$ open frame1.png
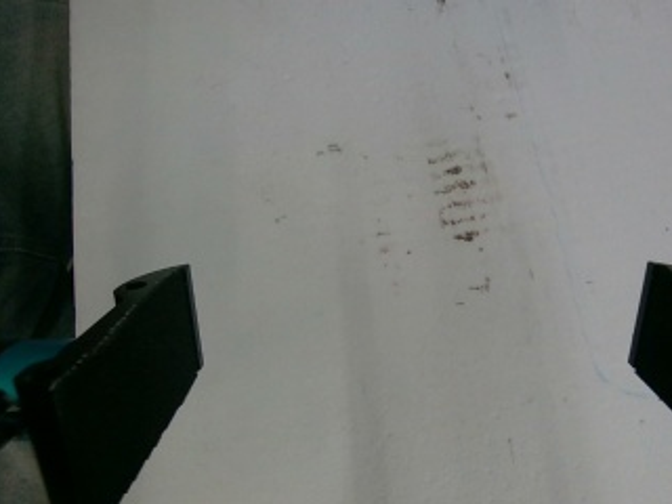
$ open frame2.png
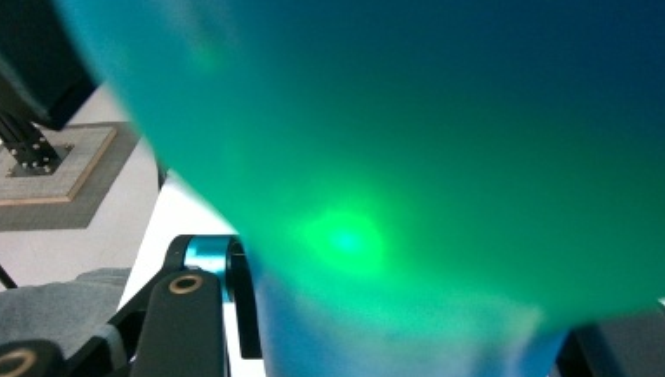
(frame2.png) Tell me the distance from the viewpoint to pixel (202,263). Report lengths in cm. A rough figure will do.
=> 9cm.
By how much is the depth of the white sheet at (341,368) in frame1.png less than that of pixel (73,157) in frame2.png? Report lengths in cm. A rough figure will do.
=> 110cm.
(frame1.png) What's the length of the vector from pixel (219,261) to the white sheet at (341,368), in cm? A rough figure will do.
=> 10cm.
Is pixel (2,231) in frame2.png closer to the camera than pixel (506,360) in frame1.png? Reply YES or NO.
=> NO.
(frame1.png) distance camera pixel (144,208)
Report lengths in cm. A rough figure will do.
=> 29cm.
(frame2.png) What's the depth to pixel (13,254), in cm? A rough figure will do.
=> 109cm.
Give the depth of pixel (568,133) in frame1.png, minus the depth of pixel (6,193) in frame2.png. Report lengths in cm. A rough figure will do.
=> -94cm.
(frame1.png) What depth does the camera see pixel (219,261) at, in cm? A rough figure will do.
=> 28cm.
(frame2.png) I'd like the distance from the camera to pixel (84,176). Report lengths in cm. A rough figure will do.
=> 131cm.
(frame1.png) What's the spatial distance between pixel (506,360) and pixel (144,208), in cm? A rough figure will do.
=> 24cm.
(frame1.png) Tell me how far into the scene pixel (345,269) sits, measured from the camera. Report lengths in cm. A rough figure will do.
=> 28cm.
